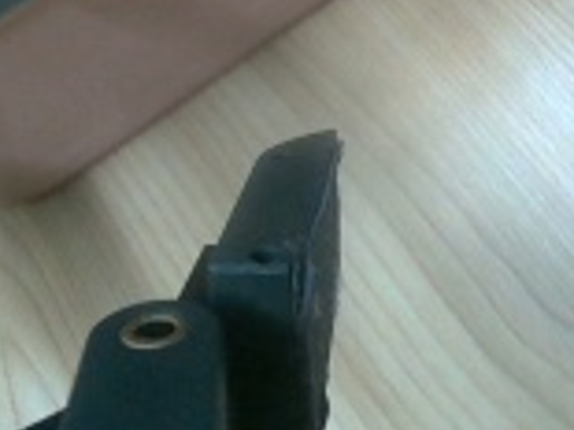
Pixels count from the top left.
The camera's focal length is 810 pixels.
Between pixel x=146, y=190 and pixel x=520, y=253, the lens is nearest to pixel x=520, y=253.
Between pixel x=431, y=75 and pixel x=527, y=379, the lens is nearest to pixel x=527, y=379.
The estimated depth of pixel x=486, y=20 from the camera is 24.1 centimeters.
